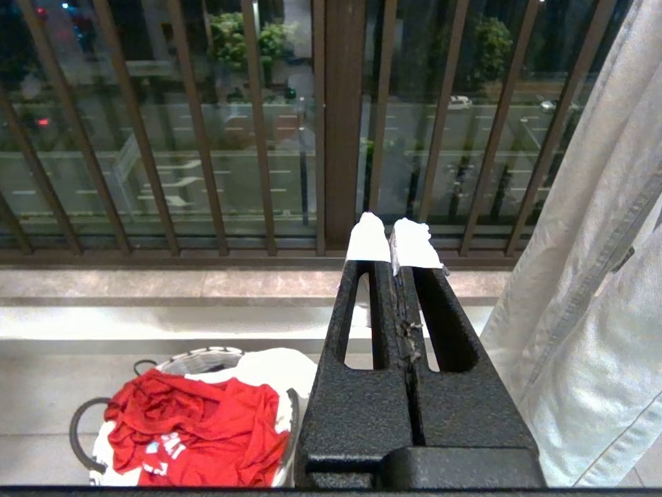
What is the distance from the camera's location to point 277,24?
32.87 inches

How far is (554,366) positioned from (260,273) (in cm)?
86.3

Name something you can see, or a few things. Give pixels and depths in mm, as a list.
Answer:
- laundry basket [203, 359]: 985 mm
- red garment [196, 428]: 802 mm

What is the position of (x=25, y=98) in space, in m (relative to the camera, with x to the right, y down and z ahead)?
(-0.618, -0.304, 0.937)

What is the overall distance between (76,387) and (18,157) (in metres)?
0.63

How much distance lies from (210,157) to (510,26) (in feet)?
2.20

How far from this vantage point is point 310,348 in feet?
4.41

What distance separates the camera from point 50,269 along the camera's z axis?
1.22m

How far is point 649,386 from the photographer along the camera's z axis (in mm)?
380

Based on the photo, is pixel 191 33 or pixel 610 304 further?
pixel 191 33

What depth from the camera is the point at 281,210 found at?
3.793 feet

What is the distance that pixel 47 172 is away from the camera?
41.88 inches

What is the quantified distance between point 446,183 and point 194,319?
2.513 ft

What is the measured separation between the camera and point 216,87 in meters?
0.92

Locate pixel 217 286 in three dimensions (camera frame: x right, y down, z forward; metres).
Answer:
(-0.293, 0.097, 1.186)

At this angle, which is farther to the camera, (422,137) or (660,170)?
(422,137)

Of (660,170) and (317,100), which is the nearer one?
(660,170)

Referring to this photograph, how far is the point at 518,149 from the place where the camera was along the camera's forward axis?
1.00 meters
